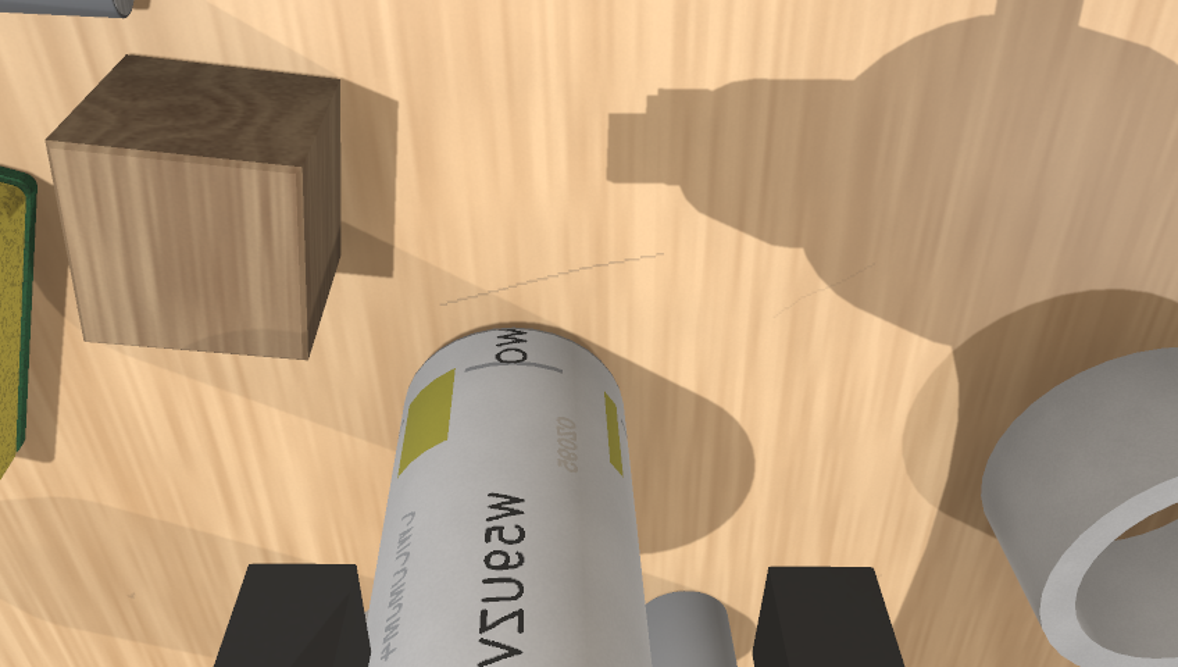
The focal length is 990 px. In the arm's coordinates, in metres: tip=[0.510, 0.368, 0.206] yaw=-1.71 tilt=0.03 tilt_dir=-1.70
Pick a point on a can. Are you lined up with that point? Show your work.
Can: at (510, 514)
Spot straight below the gripper: (548, 33)
Gap right in the picture ~ -0.010 m
Gap up in the picture ~ -0.083 m
Picture right, in the arm's axes = (cos(yaw), sin(yaw)) = (cos(-1.71), sin(-1.71)) = (-0.139, -0.990)
Picture up, in the arm's axes = (-sin(yaw), cos(yaw)) = (0.990, -0.139)
Move = gap right * picture right + gap up * picture up = -0.010 * (-0.139, -0.990) + (-0.083) * (0.990, -0.139) = (-0.081, 0.021) m
Target = tip + move = (0.510, 0.368) + (-0.081, 0.021) = (0.429, 0.389) m
Distance to move = sqrt((-0.081)**2 + 0.021**2) = 0.084 m
Lined up (within 0.02 m)? 0.084 >= 0.02, so no
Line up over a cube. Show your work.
Cube: at (202, 206)
Spot straight below the gripper: (548, 33)
Gap right in the picture ~ -0.072 m
Gap up in the picture ~ -0.020 m
Picture right, in the arm's axes = (cos(yaw), sin(yaw)) = (cos(-1.71), sin(-1.71)) = (-0.139, -0.990)
Picture up, in the arm's axes = (-sin(yaw), cos(yaw)) = (0.990, -0.139)
Move = gap right * picture right + gap up * picture up = -0.072 * (-0.139, -0.990) + (-0.020) * (0.990, -0.139) = (-0.010, 0.074) m
Target = tip + move = (0.510, 0.368) + (-0.010, 0.074) = (0.500, 0.442) m
Distance to move = sqrt((-0.010)**2 + 0.074**2) = 0.075 m
Already lined up (within 0.02 m)? 0.075 >= 0.02, so no
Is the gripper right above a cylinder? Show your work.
Cylinder: at (689, 631)
Spot straight below the gripper: (548, 33)
Gap right in the picture ~ 0.049 m
Gap up in the picture ~ -0.202 m
Picture right, in the arm's axes = (cos(yaw), sin(yaw)) = (cos(-1.71), sin(-1.71)) = (-0.139, -0.990)
Picture up, in the arm's axes = (-sin(yaw), cos(yaw)) = (0.990, -0.139)
Move = gap right * picture right + gap up * picture up = 0.049 * (-0.139, -0.990) + (-0.202) * (0.990, -0.139) = (-0.207, -0.020) m
Target = tip + move = (0.510, 0.368) + (-0.207, -0.020) = (0.303, 0.348) m
Distance to move = sqrt((-0.207)**2 + (-0.020)**2) = 0.208 m
Lined up (within 0.02 m)? 0.208 >= 0.02, so no
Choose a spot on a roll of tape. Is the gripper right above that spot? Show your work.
Roll of tape: at (1084, 500)
Spot straight below the gripper: (548, 33)
Gap right in the picture ~ 0.150 m
Gap up in the picture ~ -0.118 m
Picture right, in the arm's axes = (cos(yaw), sin(yaw)) = (cos(-1.71), sin(-1.71)) = (-0.139, -0.990)
Picture up, in the arm's axes = (-sin(yaw), cos(yaw)) = (0.990, -0.139)
Move = gap right * picture right + gap up * picture up = 0.150 * (-0.139, -0.990) + (-0.118) * (0.990, -0.139) = (-0.138, -0.132) m
Target = tip + move = (0.510, 0.368) + (-0.138, -0.132) = (0.372, 0.236) m
Distance to move = sqrt((-0.138)**2 + (-0.132)**2) = 0.191 m
Lined up (within 0.02 m)? 0.191 >= 0.02, so no
